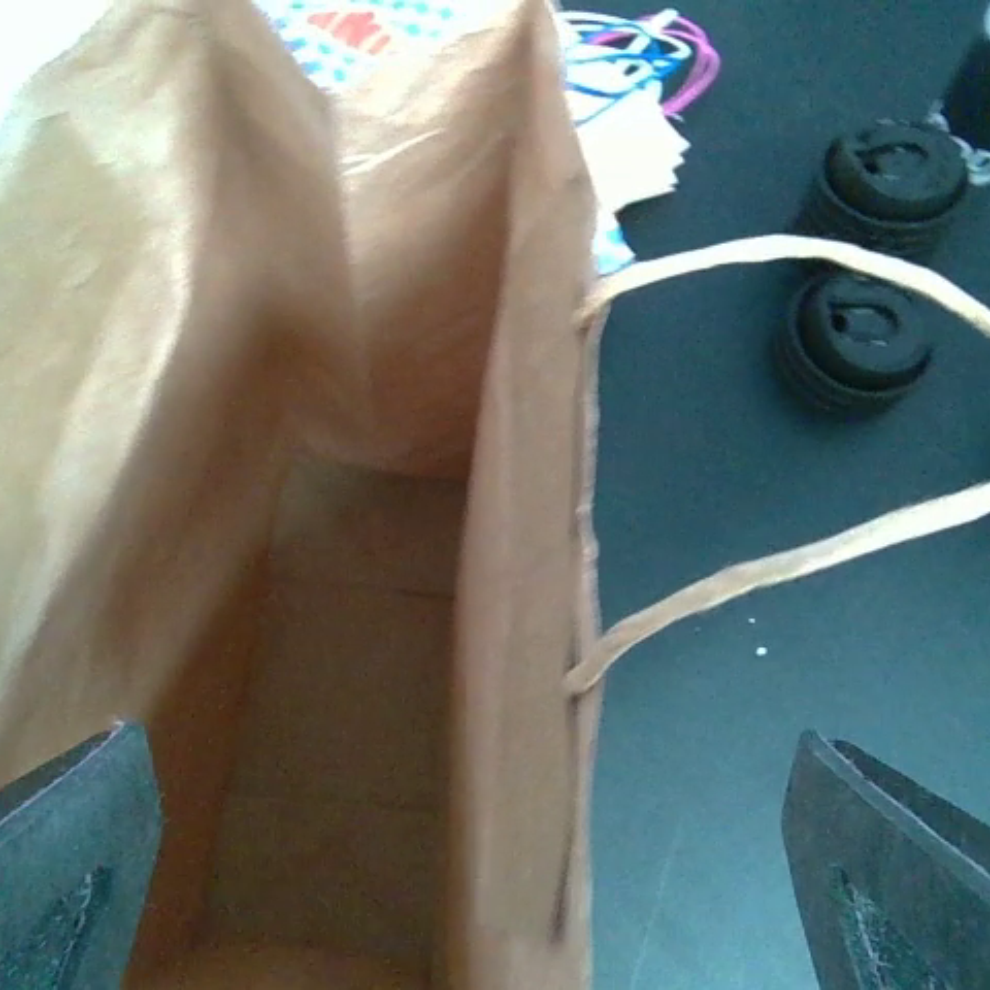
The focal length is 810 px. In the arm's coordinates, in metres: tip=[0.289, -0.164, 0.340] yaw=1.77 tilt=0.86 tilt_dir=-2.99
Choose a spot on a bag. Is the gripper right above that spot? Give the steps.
Bag: at (106, 496)
Where the gripper would land: (439, 837)
Error right in the image ≈ -0.088 m
Error up in the image ≈ 0.074 m
Image right, in the arm's axes = (cos(yaw), sin(yaw)) = (cos(1.77), sin(1.77)) = (-0.198, 0.980)
Image up, in the arm's axes = (-sin(yaw), cos(yaw)) = (-0.980, -0.198)
Move = error right × image right + error up × image up = -0.088 × (-0.198, 0.980) + 0.074 × (-0.980, -0.198) = (-0.055, -0.101) m
Goal = tip + move = (0.289, -0.164) + (-0.055, -0.101) = (0.234, -0.265) m
Distance to move = √((-0.055)² + (-0.101)²) = 0.115 m
Lined up (within 0.02 m)? 0.115 ≥ 0.02, so no
